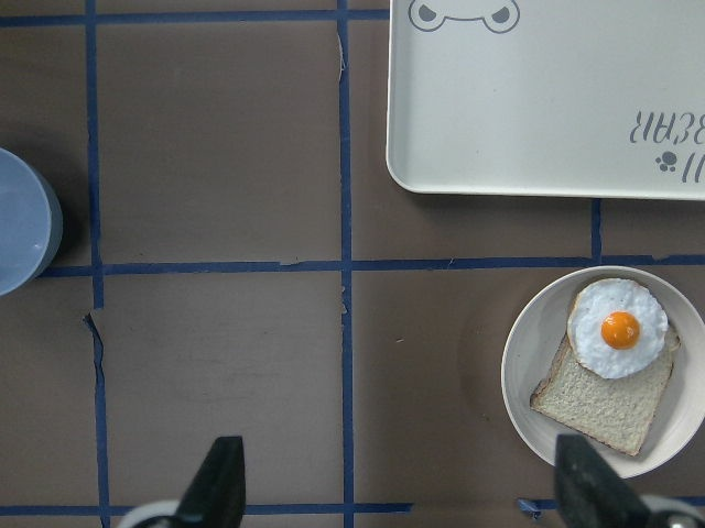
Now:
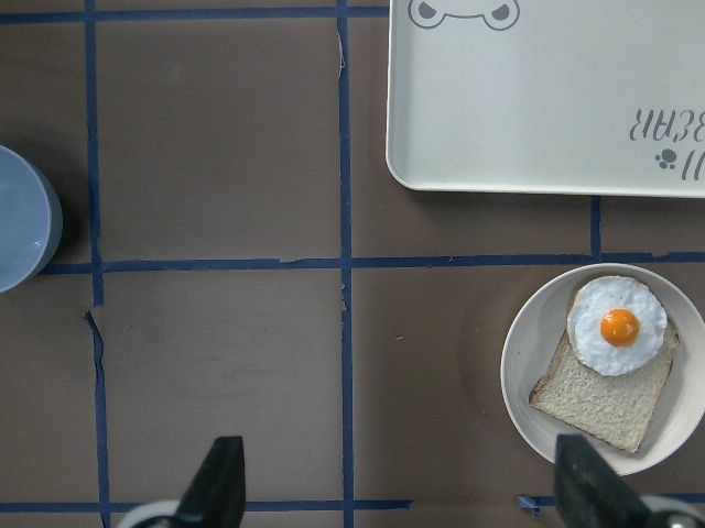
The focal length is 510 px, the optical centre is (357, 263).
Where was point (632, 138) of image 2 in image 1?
[633, 140]
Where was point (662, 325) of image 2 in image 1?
[663, 327]
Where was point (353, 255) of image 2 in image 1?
[353, 258]
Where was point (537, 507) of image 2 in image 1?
[537, 510]
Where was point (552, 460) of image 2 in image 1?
[552, 462]
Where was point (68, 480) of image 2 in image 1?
[68, 482]
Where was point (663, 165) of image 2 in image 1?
[664, 168]
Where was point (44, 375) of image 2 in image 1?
[44, 378]
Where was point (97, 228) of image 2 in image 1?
[97, 230]
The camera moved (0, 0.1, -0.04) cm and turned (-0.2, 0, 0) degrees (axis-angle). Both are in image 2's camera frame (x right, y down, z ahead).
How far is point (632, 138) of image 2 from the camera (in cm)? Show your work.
Same point in image 1: (633, 140)
Lens distortion: small
Without the rotation = (633, 140) rotated by (0.2, 0, 0) degrees = (633, 138)
Parallax in x = 633 - 632 = 1 px, too small to triangulate
Depth by eye: about 48.6 cm
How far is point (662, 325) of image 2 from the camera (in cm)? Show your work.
Same point in image 1: (663, 327)
Lens distortion: small
Without the rotation = (663, 327) rotated by (0.2, 0, 0) degrees = (663, 325)
Parallax in x = 663 - 662 = 1 px, too small to triangulate
Depth by eye: about 47.1 cm
